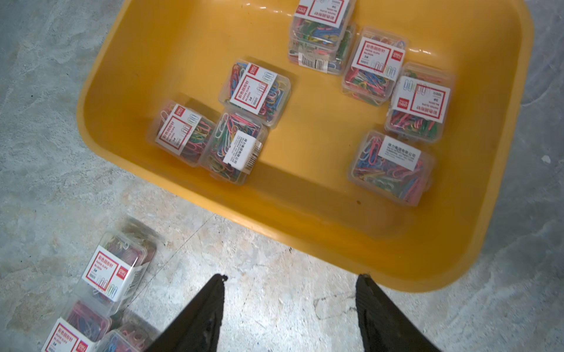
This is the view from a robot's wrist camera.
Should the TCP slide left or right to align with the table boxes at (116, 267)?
It's left for the table boxes at (116, 267).
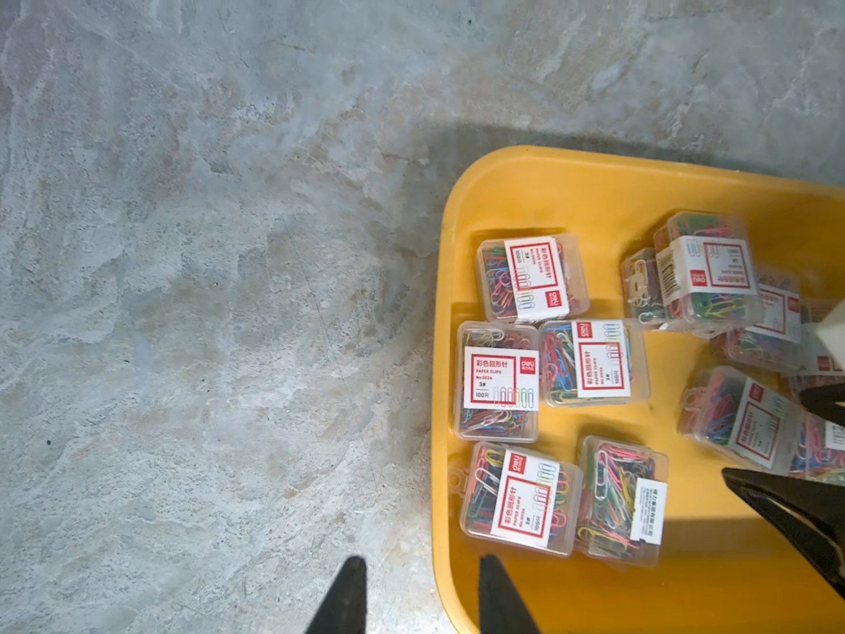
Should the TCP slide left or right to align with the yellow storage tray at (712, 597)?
It's right for the yellow storage tray at (712, 597).
